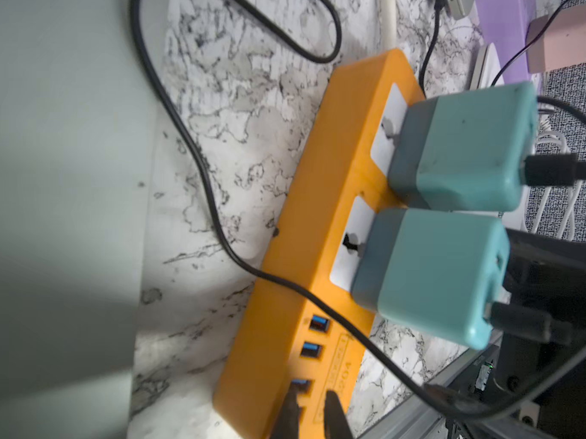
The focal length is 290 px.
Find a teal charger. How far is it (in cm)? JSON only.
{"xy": [429, 276], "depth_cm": 9.7}
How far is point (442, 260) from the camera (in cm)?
9.6
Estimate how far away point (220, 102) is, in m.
0.099
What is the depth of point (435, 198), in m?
0.115
